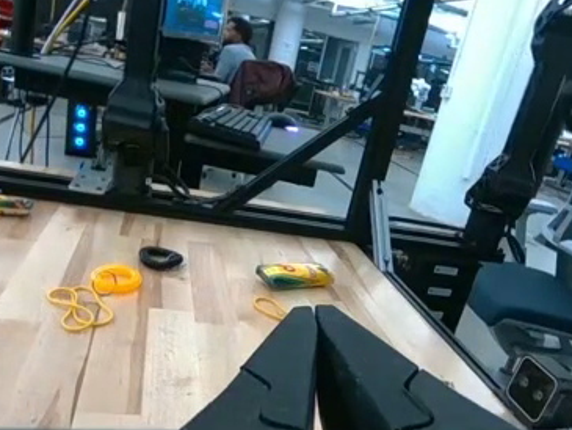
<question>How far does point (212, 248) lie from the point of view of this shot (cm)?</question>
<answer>66.5 centimetres.</answer>
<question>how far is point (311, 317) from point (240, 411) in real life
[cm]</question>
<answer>3.8 centimetres or so.</answer>
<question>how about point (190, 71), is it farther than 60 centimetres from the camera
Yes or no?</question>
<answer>yes</answer>
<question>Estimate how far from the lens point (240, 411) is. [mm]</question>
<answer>That's 61 millimetres.</answer>
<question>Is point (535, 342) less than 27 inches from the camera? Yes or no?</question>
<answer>no</answer>
